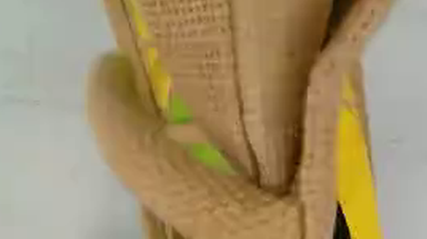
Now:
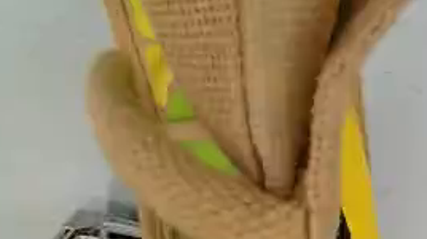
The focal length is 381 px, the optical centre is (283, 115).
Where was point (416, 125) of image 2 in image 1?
out of view
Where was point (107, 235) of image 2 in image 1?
out of view
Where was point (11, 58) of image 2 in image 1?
out of view
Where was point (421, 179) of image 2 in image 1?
out of view
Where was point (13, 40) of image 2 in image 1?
out of view
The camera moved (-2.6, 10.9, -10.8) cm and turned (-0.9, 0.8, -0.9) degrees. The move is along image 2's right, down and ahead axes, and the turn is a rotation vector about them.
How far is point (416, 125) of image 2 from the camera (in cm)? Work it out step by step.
In image 1: out of view, so can't triangulate
Estimated depth ≈ 72.6 cm
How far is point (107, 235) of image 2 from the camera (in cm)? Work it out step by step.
In image 1: out of view, so can't triangulate
Estimated depth ≈ 67.5 cm
